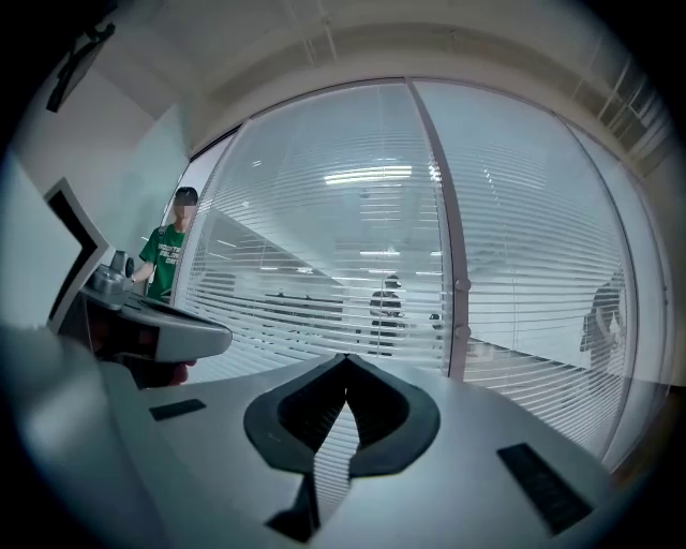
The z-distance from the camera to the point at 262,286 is 42.5 cm.
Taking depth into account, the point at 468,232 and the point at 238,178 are 86.7 cm apart.
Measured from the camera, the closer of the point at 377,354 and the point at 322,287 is the point at 377,354.
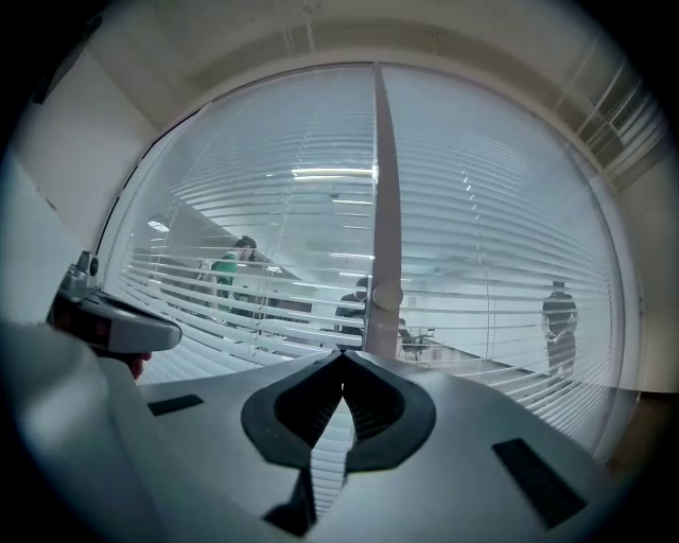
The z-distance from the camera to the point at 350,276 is 20.7 cm.
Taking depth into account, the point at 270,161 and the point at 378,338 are 38.5 cm apart.
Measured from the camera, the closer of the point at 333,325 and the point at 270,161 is the point at 333,325.
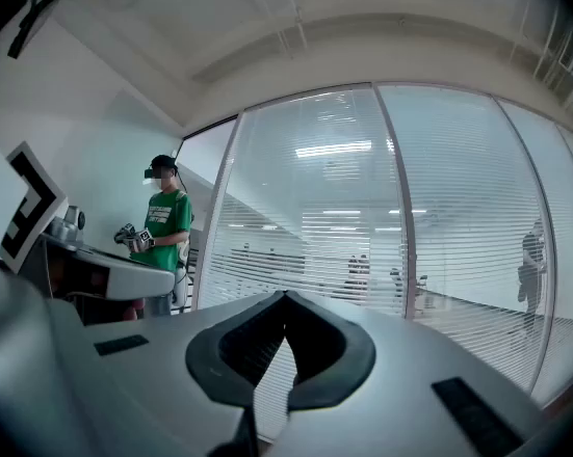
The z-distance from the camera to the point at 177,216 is 101.1 cm.
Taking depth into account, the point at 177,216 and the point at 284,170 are 86.3 cm apart.
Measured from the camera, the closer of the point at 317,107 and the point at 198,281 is the point at 317,107.
